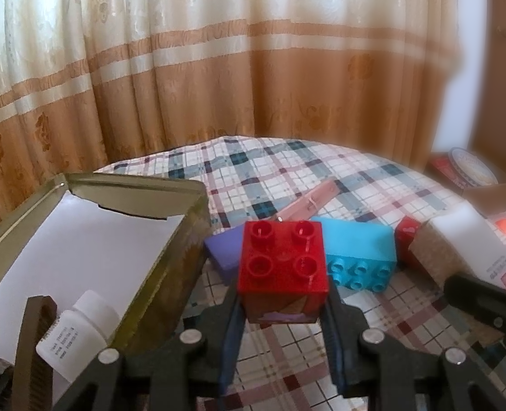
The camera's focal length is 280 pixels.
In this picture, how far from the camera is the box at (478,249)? approx. 0.11 metres
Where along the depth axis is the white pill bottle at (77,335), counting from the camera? approx. 0.12 metres
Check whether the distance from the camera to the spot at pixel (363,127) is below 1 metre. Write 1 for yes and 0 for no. 1
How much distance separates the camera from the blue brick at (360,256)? approx. 0.17 metres
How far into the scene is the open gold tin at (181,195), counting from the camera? approx. 0.23 metres
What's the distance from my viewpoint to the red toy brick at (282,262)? approx. 0.09 metres
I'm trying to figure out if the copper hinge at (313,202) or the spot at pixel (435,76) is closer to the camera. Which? the copper hinge at (313,202)
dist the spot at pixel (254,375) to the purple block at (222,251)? approx. 0.09 metres
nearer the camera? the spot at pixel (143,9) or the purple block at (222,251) the purple block at (222,251)
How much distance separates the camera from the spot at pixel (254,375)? approx. 0.14 metres
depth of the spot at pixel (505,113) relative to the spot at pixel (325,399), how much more approx. 0.82 metres
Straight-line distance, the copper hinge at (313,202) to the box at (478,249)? approx. 0.13 metres
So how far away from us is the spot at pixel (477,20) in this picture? approx. 0.65 metres
